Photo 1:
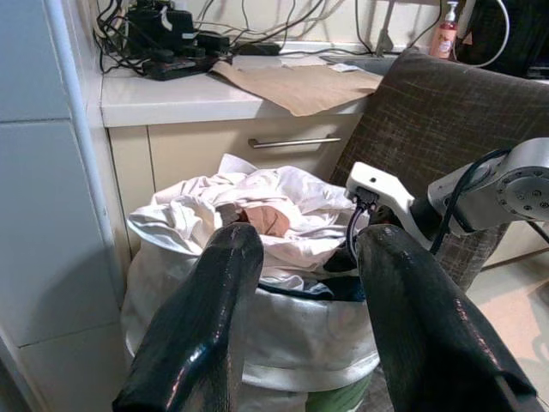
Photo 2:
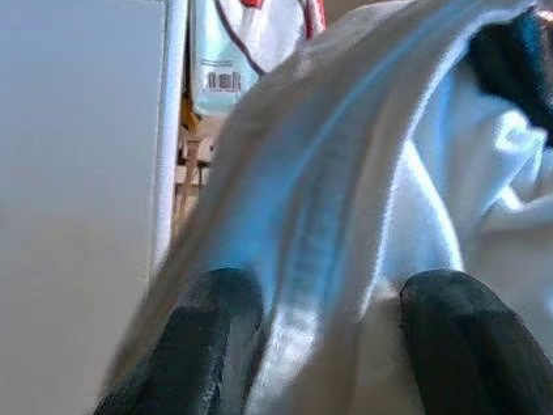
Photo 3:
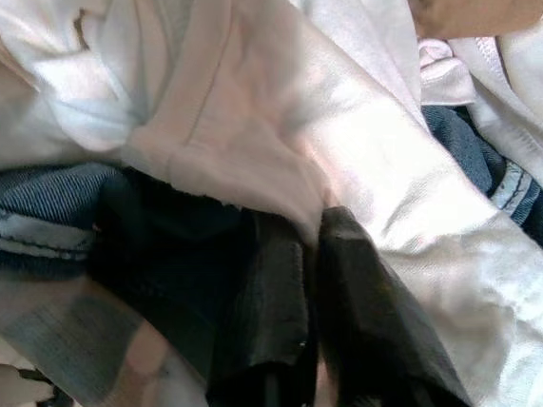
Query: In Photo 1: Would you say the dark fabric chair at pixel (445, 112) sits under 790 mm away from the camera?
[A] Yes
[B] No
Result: A
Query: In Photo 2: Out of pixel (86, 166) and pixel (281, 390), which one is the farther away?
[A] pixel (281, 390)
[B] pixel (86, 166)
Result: B
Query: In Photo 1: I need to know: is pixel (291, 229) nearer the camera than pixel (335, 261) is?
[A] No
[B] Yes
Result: A
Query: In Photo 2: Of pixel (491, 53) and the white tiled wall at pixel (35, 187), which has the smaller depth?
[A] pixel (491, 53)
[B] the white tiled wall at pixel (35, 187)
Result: A
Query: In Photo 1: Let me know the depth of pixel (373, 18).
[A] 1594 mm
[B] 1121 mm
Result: B
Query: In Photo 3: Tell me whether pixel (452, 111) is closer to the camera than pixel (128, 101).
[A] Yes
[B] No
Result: B
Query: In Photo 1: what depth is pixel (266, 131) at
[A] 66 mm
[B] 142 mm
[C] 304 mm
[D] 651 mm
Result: D
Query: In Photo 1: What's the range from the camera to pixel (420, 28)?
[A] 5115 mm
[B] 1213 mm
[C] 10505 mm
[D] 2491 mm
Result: B
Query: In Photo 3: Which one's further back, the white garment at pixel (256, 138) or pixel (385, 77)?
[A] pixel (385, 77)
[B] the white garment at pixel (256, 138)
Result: A
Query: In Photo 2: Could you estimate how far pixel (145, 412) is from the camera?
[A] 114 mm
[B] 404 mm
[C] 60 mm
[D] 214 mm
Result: C
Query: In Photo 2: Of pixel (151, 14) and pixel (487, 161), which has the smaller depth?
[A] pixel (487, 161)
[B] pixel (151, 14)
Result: A
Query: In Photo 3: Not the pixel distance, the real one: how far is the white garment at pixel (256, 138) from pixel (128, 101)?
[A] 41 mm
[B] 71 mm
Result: A
